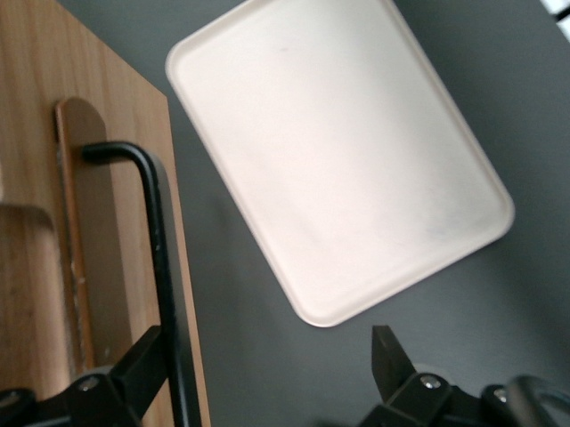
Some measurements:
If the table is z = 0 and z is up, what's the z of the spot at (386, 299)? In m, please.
0.000
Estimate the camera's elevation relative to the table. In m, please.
0.413
